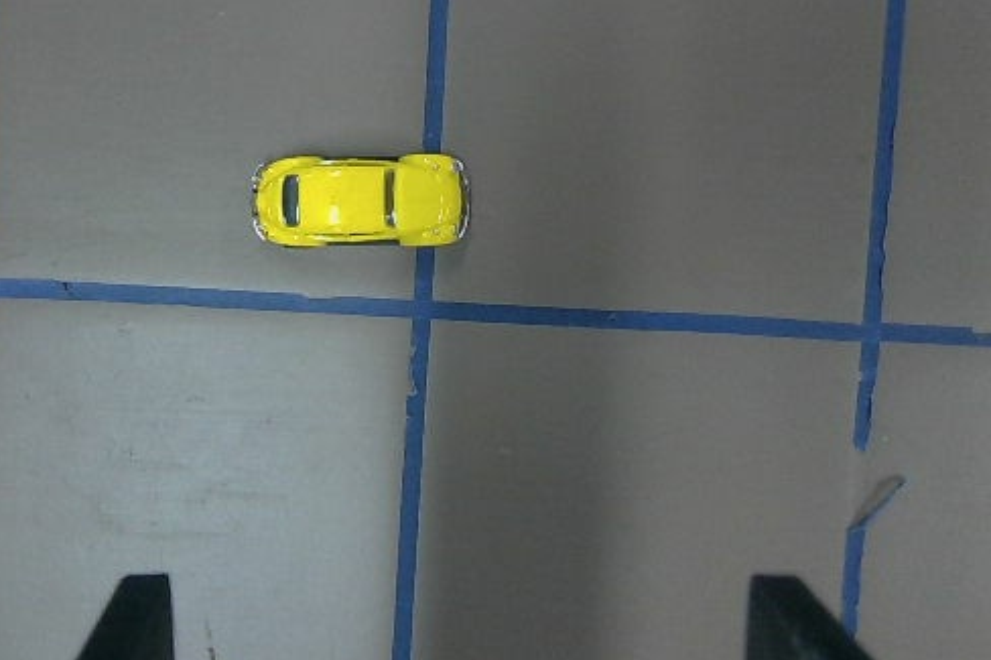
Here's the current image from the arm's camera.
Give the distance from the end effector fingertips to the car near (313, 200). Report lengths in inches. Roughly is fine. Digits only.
13
